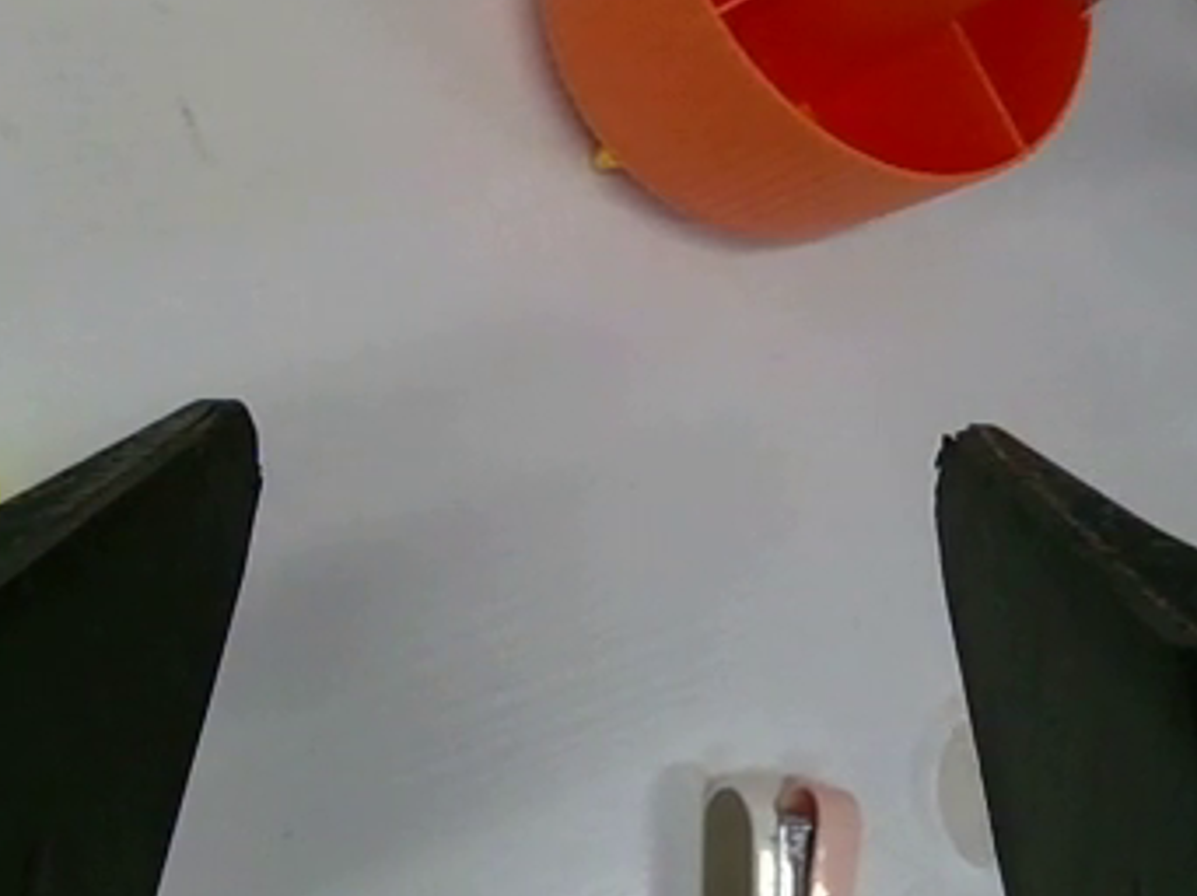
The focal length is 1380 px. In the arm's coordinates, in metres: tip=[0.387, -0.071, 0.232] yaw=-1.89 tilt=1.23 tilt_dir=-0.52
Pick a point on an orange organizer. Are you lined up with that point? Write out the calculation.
Orange organizer: at (803, 43)
Going straight down, the gripper lands at: (174, 585)
Offset right in the picture: about 0.139 m
Offset up in the picture: about 0.148 m
Picture right, in the arm's axes = (cos(yaw), sin(yaw)) = (cos(-1.89), sin(-1.89)) = (-0.314, -0.949)
Picture up, in the arm's axes = (-sin(yaw), cos(yaw)) = (0.949, -0.314)
Move = offset right * picture right + offset up * picture up = 0.139 * (-0.314, -0.949) + 0.148 * (0.949, -0.314) = (0.097, -0.178) m
Goal = tip + move = (0.387, -0.071) + (0.097, -0.178) = (0.484, -0.249) m
Length of the move = sqrt(0.097^2 + (-0.178)^2) = 0.203 m
Lined up (within 0.02 m)? 0.203 >= 0.02, so no
